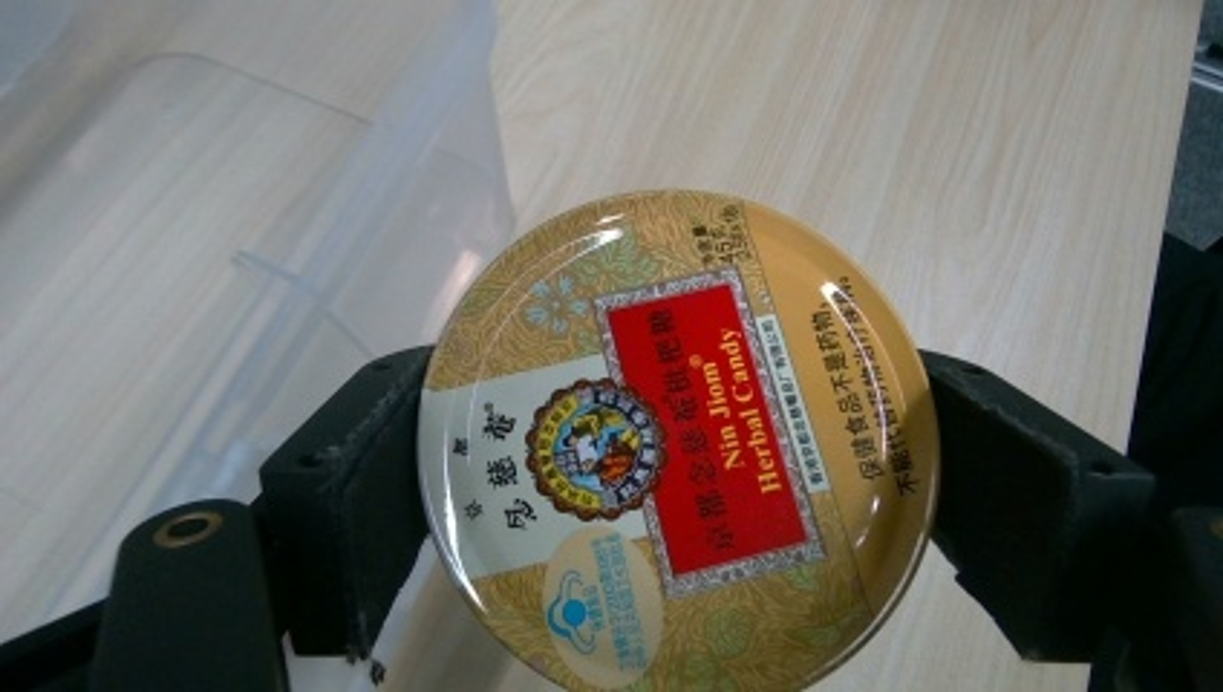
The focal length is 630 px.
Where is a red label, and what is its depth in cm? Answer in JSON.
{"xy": [725, 497], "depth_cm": 7.8}
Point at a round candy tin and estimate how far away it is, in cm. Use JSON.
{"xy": [682, 431], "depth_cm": 7.9}
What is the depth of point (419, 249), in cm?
23.1
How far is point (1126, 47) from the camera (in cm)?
27.5
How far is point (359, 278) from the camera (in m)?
0.23
